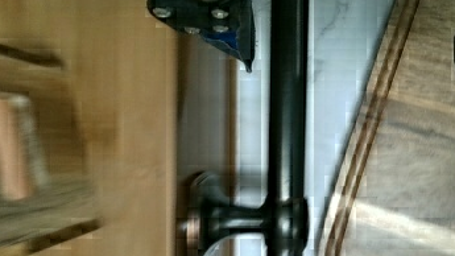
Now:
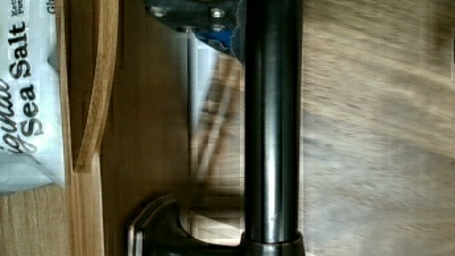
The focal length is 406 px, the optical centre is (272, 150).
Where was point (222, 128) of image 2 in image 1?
[374, 129]
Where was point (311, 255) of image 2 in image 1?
[450, 231]
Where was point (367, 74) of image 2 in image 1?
out of view
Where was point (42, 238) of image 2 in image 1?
hidden
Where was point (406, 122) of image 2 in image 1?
out of view
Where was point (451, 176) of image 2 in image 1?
out of view
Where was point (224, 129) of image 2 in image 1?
[377, 130]
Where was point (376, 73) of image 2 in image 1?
out of view
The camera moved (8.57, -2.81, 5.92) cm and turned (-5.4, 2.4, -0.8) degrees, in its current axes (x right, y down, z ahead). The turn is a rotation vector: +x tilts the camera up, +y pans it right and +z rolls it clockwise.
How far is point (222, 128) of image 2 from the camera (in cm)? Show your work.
Same point in image 1: (374, 129)
Lens distortion: small
Without the rotation = (374, 129) rotated by (5.4, -2.4, 0.8) degrees = (357, 92)
Parallax in x = 357 - 222 = 135 px
Pixels from centre = 357 - 272 = 85 px
Depth = (focal length * move right - pixels from centre * move ahead) / parallax = (406 * 8.57 - 85 * 5.92) / 135 = (3479.42 - 503.2) / 135 = 2976.22 / 135 = 22.0 cm
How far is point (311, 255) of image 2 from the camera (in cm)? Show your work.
Same point in image 1: (450, 231)
Lens distortion: small
Without the rotation = (450, 231) rotated by (5.4, -2.4, 0.8) degrees = (427, 193)
Parallax in x = 427 - 311 = 116 px
Pixels from centre = 427 - 272 = 155 px
Depth = (focal length * move right - pixels from centre * move ahead) / parallax = (406 * 8.57 - 155 * 5.92) / 116 = (3479.42 - 917.6) / 116 = 2561.82 / 116 = 22.1 cm
